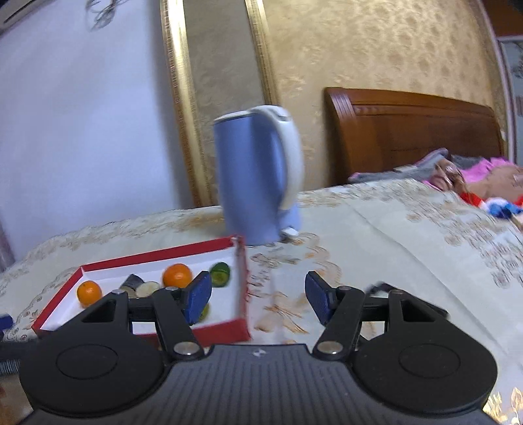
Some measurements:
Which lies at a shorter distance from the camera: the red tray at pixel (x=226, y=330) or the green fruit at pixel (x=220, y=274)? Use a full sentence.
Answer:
Between the red tray at pixel (x=226, y=330) and the green fruit at pixel (x=220, y=274), the lens is nearest to the red tray.
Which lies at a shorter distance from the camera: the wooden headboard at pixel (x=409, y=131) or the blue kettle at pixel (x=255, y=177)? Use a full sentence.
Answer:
Between the wooden headboard at pixel (x=409, y=131) and the blue kettle at pixel (x=255, y=177), the lens is nearest to the blue kettle.
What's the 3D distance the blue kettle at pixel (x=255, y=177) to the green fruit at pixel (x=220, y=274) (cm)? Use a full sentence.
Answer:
The 3D distance between the blue kettle at pixel (x=255, y=177) and the green fruit at pixel (x=220, y=274) comes to 17.0 cm.
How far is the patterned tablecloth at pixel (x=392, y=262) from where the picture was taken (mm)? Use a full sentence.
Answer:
The camera is separated from the patterned tablecloth at pixel (x=392, y=262) by 301 mm.
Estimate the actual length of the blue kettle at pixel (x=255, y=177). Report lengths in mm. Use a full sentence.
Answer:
Tip to tip, the blue kettle at pixel (x=255, y=177) measures about 234 mm.
